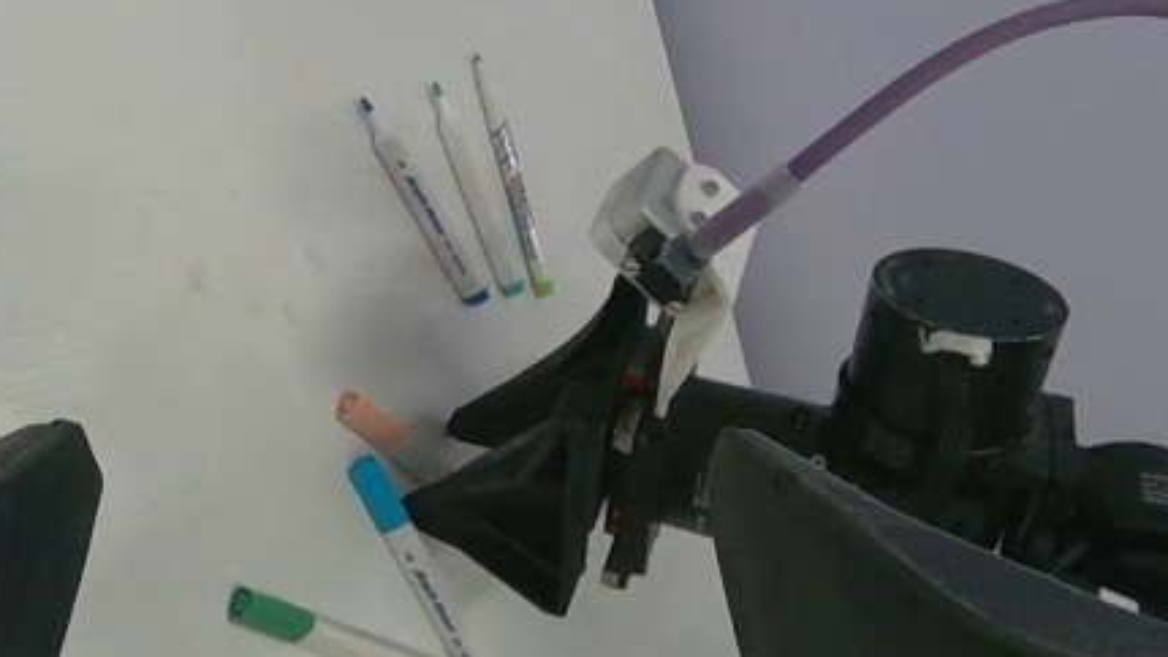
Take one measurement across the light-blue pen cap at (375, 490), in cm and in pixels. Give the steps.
Real span ≈ 3.3 cm
Opposite edges: (359, 457), (395, 530)
Apparent span = √((395 − 359)² + (530 − 457)²) = 81 px
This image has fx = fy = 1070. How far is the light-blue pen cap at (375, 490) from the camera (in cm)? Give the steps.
Depth = focal length × real span ÷ apparent span = 1070 × 3.3 ÷ 81 = 43.6 cm
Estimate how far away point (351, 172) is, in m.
0.459
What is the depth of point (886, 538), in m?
0.100
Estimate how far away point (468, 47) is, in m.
0.562
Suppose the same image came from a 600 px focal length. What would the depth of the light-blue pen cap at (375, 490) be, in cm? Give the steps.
Depth = focal length × real span ÷ apparent span = 600 × 3.3 ÷ 81 = 24.4 cm
